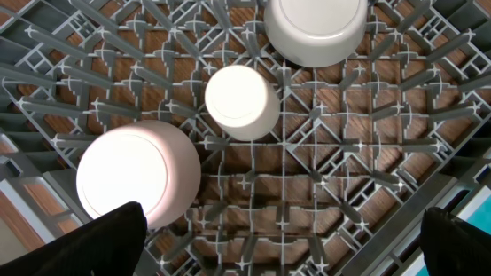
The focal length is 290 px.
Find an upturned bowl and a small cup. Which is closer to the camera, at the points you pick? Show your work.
Upturned bowl: at (316, 10), depth ≈ 28.7 cm
Small cup: at (237, 101), depth ≈ 25.6 cm
Comparison: 25.6 < 28.7
Closer to the camera: small cup
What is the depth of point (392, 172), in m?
0.350
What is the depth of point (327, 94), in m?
0.367
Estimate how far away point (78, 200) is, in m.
0.313
